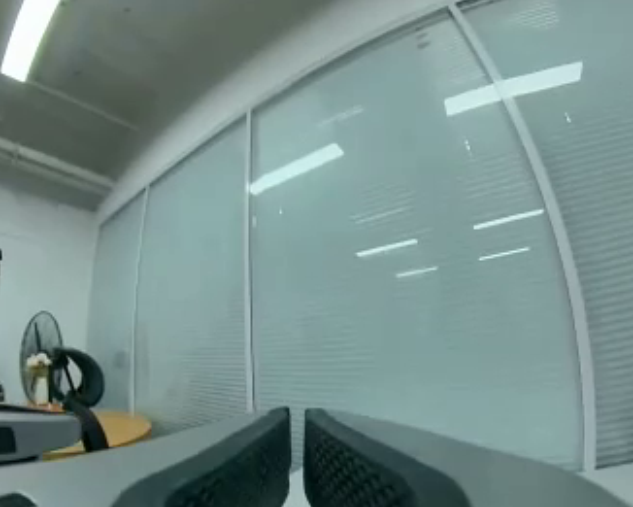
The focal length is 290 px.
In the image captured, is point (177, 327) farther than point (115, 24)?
No

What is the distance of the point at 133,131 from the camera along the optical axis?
2.772m

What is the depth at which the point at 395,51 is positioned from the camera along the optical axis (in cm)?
114.8

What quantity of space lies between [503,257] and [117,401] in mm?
2616

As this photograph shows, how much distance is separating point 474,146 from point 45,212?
3.765 metres

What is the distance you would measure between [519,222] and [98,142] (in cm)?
406.6

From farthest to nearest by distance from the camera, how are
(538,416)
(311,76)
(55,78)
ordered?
(55,78) > (311,76) > (538,416)

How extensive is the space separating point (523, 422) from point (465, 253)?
50.7cm

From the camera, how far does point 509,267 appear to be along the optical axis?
767 millimetres

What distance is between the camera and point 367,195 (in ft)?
3.529

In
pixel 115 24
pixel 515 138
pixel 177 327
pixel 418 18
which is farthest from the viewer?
pixel 115 24

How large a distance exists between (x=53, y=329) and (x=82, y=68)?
2.584m

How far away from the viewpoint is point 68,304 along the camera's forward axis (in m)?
2.402

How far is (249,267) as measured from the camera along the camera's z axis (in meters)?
1.328

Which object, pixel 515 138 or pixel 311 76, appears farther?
pixel 311 76

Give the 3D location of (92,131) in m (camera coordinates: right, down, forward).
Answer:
(-2.583, -1.462, 2.740)

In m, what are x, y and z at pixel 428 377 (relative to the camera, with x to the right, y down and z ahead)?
(0.340, 0.370, 0.818)

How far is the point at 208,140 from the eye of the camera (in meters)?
1.787

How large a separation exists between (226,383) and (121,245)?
1.794 meters

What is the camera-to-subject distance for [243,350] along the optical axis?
125.1 centimetres

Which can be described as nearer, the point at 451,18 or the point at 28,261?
the point at 451,18

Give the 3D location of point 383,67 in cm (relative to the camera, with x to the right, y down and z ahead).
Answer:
(30.3, -81.8, 116.6)

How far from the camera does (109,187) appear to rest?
2.734 metres
